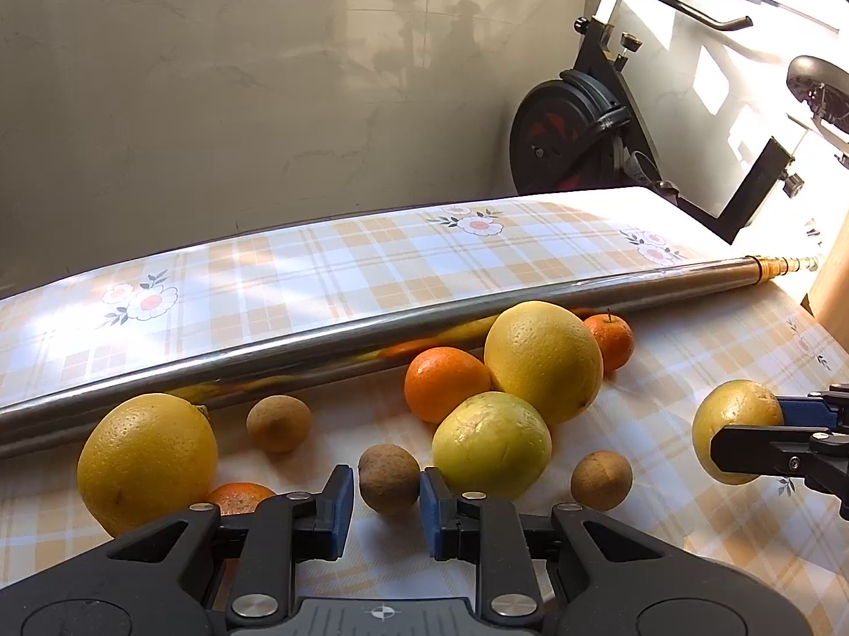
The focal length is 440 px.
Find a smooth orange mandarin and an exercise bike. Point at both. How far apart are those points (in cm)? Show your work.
Smooth orange mandarin: at (442, 376), depth ≈ 19.1 cm
Exercise bike: at (579, 133), depth ≈ 94.5 cm
Difference across the image ≈ 79.6 cm
Depth difference = 94.5 − 19.1 = 75.4 cm
Straight-line distance = √(difference across the image² + depth difference²) = √(79.6² + 75.4²) = 109.6 cm
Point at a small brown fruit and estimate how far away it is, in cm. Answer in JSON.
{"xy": [390, 472], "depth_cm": 14.6}
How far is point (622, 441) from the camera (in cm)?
20.3
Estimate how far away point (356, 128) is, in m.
1.169
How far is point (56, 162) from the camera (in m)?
0.878
